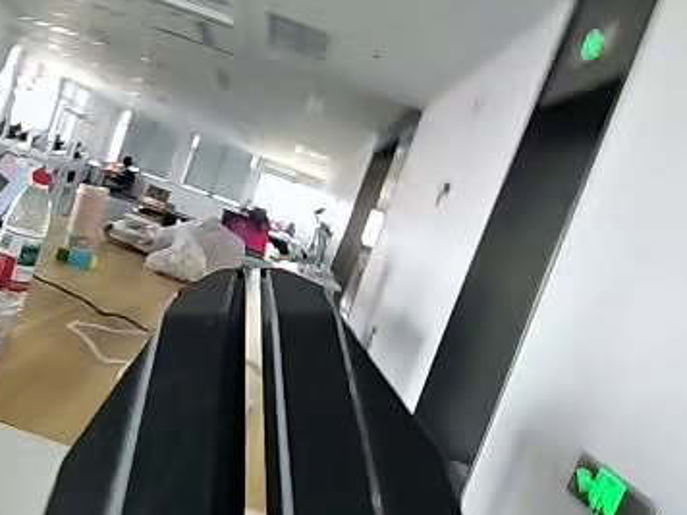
Operator: Estimate how far from the lens the surface at (217, 309) is.
[A] 0.173 meters
[B] 0.052 meters
[C] 0.077 meters
[D] 0.116 meters
Robot: [C] 0.077 meters
Operator: How far does the surface at (116, 296) lie from the point of view of this shot?
[A] 3.054 meters
[B] 1.836 meters
[C] 1.104 meters
[D] 5.079 meters
Robot: [C] 1.104 meters
Operator: Is the surface at (99, 317) or the surface at (359, 365) the nearer one?
[A] the surface at (359, 365)
[B] the surface at (99, 317)
Robot: [A] the surface at (359, 365)
Operator: depth from camera for the surface at (51, 409)
[A] 1.186 meters
[B] 0.577 meters
Robot: [B] 0.577 meters
Operator: From where this photo was taken, how far away is the surface at (412, 427)?
[A] 0.278 meters
[B] 0.134 meters
[C] 0.031 meters
[D] 0.065 meters
Robot: [D] 0.065 meters
